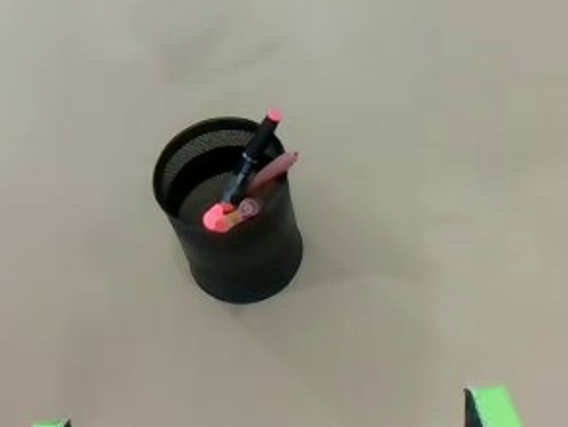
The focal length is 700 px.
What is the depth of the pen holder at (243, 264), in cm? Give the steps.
Actual size ~ 12.4 cm
Edges: (191, 126), (271, 294)
Size in pixels = sqrt((271 - 191)**2 + (294 - 126)**2) = 186 px
Depth = focal length * actual size / size in pixels = 700 * 12.4 / 186 = 46.7 cm
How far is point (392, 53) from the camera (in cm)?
58.1
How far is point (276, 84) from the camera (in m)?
0.579
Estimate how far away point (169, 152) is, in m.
0.431
